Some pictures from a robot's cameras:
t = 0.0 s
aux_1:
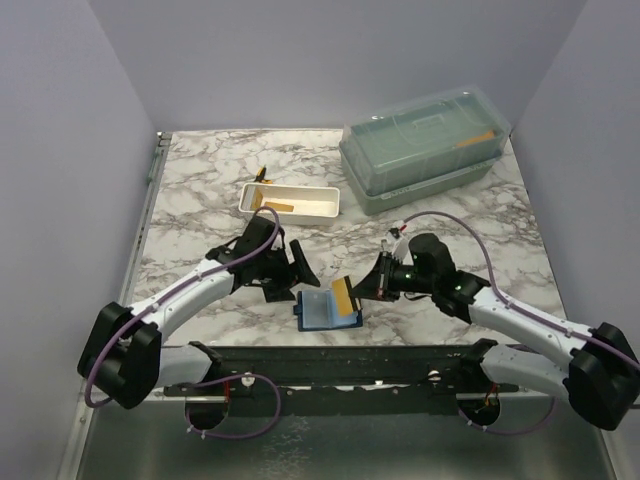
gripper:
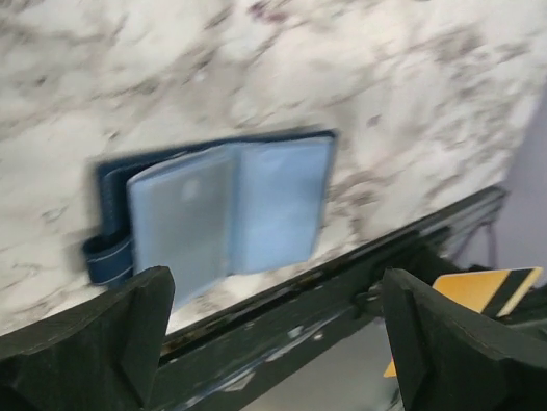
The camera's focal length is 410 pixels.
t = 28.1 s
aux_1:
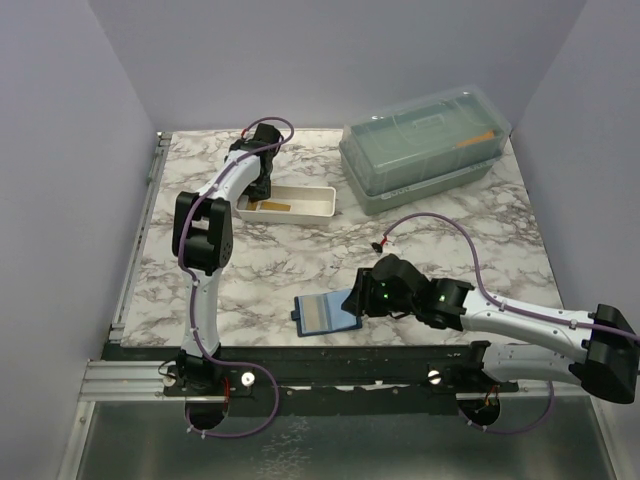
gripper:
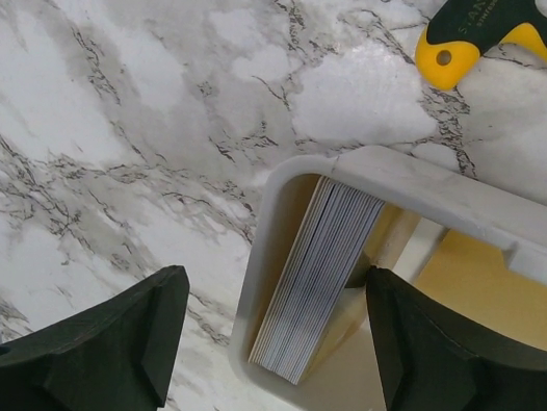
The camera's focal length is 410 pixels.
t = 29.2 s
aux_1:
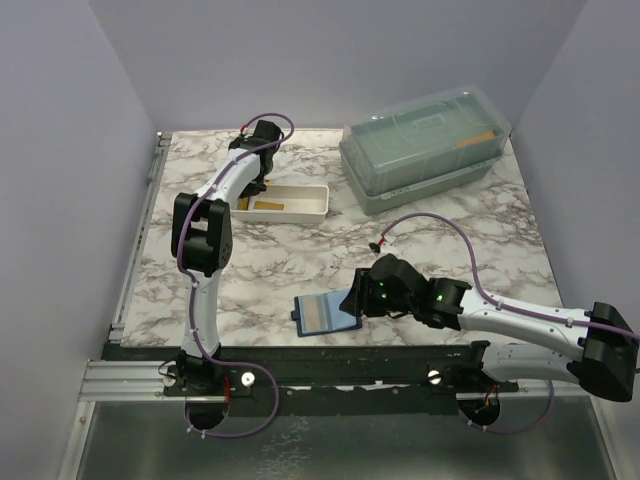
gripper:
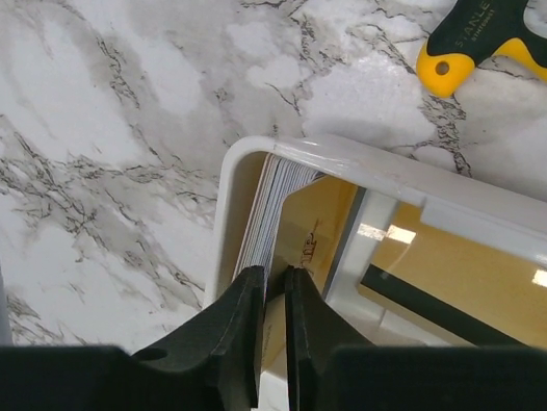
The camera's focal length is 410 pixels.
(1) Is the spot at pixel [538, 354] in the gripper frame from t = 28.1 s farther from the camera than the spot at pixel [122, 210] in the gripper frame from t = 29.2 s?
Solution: No.
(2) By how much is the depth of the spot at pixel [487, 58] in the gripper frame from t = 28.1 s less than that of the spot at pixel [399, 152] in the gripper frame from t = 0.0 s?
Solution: 10 in.
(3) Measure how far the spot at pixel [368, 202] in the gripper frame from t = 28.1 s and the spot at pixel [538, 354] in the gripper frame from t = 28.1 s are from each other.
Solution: 2 in.
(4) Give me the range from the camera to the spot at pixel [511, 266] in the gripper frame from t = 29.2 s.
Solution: 6 in.
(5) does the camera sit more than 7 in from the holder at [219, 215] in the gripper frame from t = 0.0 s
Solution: Yes.
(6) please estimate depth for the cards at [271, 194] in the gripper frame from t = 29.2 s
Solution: 5 in.
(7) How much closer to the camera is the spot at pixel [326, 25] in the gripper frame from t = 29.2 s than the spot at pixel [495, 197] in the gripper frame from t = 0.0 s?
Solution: 21 in.
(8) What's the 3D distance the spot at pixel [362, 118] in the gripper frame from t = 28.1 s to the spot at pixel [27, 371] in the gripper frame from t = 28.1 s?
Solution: 5 in.
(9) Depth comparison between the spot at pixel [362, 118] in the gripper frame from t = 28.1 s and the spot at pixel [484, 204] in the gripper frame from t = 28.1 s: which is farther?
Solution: The spot at pixel [362, 118] in the gripper frame from t = 28.1 s.
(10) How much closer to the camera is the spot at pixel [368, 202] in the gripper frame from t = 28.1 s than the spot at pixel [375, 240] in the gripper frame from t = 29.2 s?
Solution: 3 in.
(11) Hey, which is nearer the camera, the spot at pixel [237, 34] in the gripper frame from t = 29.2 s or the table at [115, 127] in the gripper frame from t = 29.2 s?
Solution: The spot at pixel [237, 34] in the gripper frame from t = 29.2 s.
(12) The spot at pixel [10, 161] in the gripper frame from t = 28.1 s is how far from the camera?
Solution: 11 in.
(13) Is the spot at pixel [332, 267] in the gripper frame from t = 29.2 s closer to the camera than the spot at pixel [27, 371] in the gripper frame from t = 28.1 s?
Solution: No.
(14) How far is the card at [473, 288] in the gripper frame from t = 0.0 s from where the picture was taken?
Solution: 7 in.
